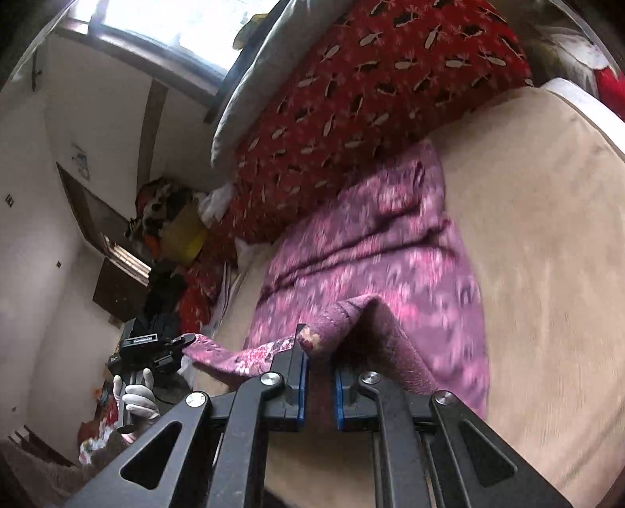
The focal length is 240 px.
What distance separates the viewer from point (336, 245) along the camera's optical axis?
381mm

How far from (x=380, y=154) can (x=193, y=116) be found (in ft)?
2.683

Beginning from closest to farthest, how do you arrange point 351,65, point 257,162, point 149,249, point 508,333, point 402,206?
point 508,333, point 402,206, point 351,65, point 257,162, point 149,249

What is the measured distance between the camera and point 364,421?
6.3 cm

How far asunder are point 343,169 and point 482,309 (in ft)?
1.545

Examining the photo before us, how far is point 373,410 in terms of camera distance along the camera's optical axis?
0.065m

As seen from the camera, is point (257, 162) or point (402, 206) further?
point (257, 162)

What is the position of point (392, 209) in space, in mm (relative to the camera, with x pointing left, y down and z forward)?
(-103, -58, 297)

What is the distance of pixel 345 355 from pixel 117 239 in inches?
119.31

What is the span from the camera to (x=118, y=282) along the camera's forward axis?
2935 millimetres

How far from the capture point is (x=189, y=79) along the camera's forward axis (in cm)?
68.1

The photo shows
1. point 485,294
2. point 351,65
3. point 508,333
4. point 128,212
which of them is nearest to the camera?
point 508,333

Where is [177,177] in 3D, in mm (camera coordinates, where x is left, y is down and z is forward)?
(734, -426, 1134)

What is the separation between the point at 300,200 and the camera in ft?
2.232

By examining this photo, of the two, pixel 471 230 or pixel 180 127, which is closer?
pixel 471 230

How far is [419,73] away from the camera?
1.050ft

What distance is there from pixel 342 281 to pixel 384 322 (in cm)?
22.4

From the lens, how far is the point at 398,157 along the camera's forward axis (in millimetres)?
392

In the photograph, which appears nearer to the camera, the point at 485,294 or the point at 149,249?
the point at 485,294

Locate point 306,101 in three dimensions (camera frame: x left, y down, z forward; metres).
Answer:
(0.013, -0.324, 0.443)

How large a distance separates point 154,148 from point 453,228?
1.366m

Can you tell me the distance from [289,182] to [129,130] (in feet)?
3.552

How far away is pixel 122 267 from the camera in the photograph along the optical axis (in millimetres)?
2828
